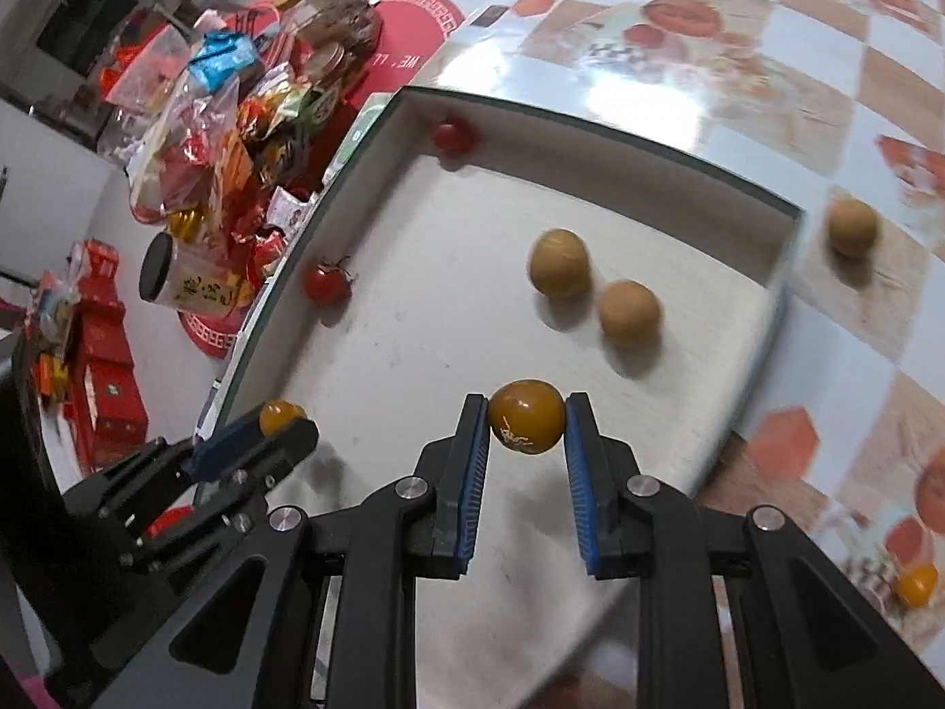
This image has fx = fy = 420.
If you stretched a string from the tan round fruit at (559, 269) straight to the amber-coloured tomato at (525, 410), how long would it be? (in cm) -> 6.7 centimetres
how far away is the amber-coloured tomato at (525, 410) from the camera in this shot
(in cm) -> 11.0 centimetres
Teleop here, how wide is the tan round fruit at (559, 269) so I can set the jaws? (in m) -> 0.024 metres
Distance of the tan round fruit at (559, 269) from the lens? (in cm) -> 16.1 centimetres
